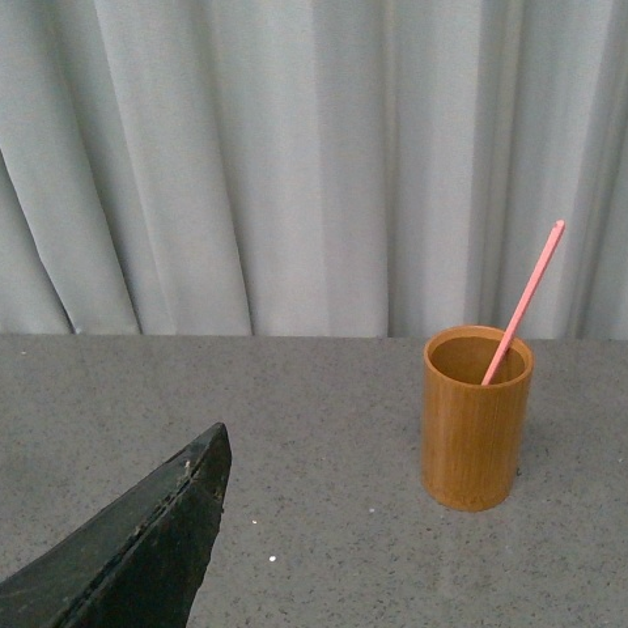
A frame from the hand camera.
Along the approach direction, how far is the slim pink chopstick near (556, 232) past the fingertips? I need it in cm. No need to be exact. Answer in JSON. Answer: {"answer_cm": 30}
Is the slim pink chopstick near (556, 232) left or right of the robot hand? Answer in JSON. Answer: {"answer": "right"}
